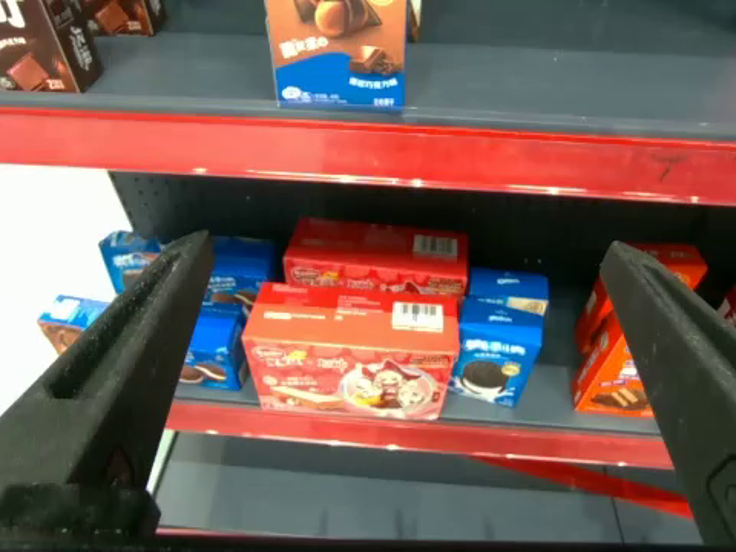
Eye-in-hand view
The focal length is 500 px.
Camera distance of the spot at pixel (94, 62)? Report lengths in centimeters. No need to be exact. That's 38cm.
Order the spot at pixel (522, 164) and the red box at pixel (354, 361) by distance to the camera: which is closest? Should be the spot at pixel (522, 164).
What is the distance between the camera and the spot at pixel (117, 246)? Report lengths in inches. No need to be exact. It's 28in away.
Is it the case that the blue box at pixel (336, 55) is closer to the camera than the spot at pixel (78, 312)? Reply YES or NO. YES.
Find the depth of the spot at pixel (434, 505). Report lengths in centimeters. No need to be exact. 93cm or so.
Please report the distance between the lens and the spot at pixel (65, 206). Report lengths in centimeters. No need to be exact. Roughly 76cm.
